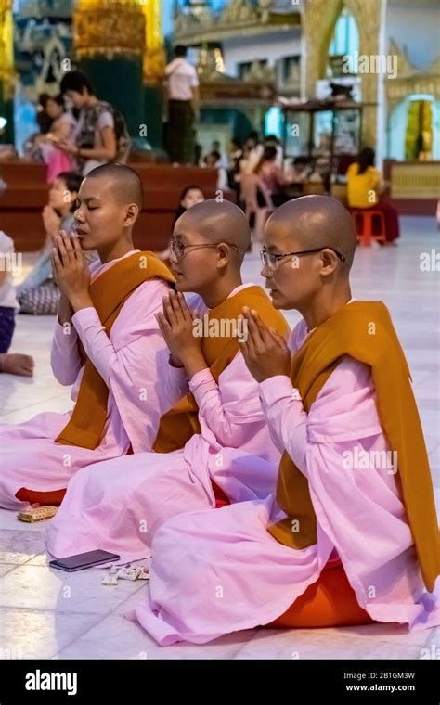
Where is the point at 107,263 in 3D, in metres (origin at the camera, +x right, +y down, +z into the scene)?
(-0.41, -0.32, 4.63)

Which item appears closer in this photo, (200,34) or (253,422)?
(253,422)

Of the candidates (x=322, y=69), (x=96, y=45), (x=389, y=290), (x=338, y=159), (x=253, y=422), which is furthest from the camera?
(x=322, y=69)

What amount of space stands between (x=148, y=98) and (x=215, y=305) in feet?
38.3

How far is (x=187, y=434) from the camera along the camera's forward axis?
4.32 m

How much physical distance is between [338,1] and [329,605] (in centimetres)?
2712

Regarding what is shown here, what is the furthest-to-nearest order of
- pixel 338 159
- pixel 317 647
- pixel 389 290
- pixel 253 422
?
pixel 338 159 > pixel 389 290 > pixel 253 422 > pixel 317 647

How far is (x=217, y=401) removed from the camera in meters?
4.03

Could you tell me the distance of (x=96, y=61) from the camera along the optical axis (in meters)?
13.9

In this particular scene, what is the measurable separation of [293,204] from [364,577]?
997mm

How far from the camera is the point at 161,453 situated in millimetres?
4320

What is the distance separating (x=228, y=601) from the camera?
3352 mm

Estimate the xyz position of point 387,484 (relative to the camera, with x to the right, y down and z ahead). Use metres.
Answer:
(0.44, 0.35, 3.32)

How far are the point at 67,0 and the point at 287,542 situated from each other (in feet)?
92.7

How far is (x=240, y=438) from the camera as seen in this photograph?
4.08 meters

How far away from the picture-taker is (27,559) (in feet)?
13.1

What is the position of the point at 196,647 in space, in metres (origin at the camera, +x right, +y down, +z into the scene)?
(-0.06, 0.76, 3.29)

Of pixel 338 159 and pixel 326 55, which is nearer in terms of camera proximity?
pixel 338 159

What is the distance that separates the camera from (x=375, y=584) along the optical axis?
3.34 metres

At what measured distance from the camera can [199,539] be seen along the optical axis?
11.4ft

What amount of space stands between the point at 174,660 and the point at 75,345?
174cm

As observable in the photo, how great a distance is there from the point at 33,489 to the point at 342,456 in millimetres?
1669
